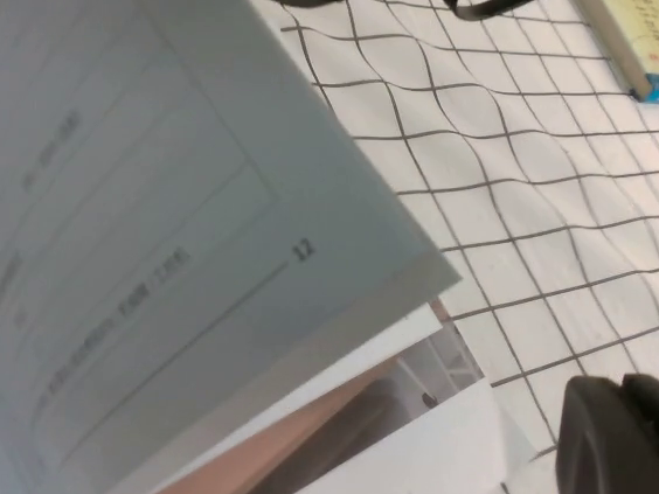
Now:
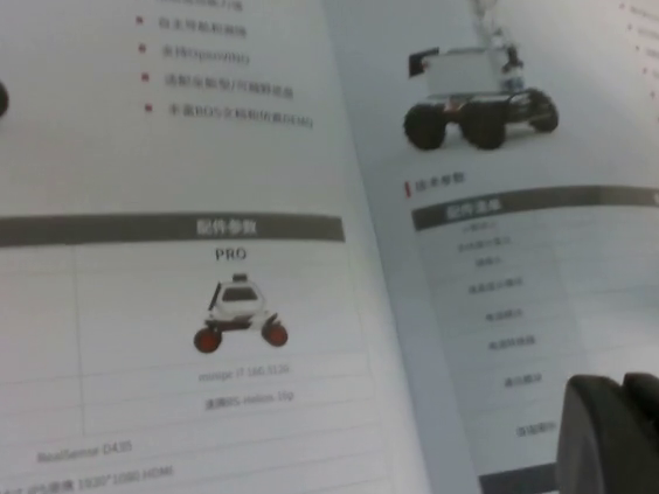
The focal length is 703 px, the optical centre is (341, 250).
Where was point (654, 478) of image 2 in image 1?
on the gripper
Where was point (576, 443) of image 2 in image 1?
on the gripper
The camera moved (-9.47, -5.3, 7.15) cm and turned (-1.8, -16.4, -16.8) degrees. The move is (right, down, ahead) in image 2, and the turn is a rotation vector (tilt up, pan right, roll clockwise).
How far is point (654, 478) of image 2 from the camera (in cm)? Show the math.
Same point in image 1: it moves with the camera, so can't triangulate
Depth by eye ~ 8.1 cm
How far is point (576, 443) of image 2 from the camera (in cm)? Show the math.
Same point in image 1: it moves with the camera, so can't triangulate
Depth by eye ~ 10.5 cm
